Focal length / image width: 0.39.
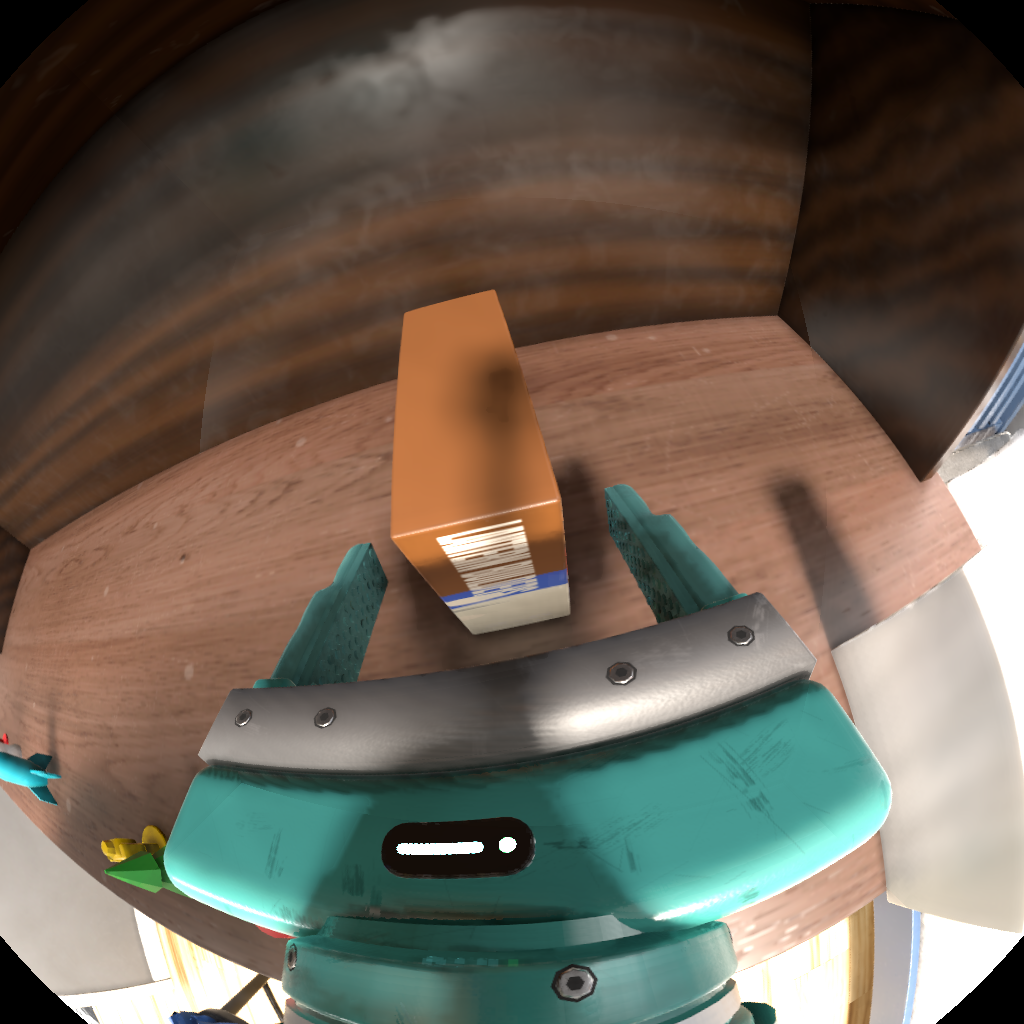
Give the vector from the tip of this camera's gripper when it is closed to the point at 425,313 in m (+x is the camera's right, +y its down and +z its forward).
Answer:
(-0.035, -0.111, 0.031)

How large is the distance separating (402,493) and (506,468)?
3.3 centimetres

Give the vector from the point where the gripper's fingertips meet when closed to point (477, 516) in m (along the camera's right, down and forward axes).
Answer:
(-0.001, -0.009, -0.042)

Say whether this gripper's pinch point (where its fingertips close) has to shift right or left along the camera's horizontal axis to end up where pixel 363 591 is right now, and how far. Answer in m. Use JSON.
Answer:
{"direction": "left", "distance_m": 0.044}

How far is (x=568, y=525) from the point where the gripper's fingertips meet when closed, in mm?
78

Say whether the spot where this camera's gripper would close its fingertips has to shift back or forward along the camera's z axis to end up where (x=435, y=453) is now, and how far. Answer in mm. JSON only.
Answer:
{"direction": "back", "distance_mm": 27}

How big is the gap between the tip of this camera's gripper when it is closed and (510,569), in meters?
0.02

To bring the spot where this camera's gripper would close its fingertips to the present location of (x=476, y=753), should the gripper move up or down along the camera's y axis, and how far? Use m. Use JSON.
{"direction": "down", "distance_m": 0.024}

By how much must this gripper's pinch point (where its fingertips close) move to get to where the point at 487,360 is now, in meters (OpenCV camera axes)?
(-0.001, -0.069, -0.003)

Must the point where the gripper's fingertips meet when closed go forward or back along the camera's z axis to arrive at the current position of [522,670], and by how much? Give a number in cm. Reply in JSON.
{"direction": "back", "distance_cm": 9.1}

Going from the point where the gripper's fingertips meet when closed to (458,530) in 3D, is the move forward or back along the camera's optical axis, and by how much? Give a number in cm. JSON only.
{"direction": "back", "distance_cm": 4.0}

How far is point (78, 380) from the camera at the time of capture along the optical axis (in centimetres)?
20.8

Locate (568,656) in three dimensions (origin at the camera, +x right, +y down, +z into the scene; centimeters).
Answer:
(0.9, 2.3, 6.2)

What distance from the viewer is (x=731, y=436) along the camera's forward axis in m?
0.23

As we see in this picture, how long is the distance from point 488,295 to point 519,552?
135 millimetres

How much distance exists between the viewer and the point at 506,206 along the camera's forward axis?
215 millimetres

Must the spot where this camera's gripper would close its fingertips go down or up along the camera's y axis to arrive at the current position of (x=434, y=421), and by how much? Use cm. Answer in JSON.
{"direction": "up", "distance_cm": 4.1}

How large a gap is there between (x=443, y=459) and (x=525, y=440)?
26mm

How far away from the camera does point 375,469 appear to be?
0.876 ft

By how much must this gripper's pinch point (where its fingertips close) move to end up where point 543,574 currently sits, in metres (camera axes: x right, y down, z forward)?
(0.020, 0.013, -0.006)
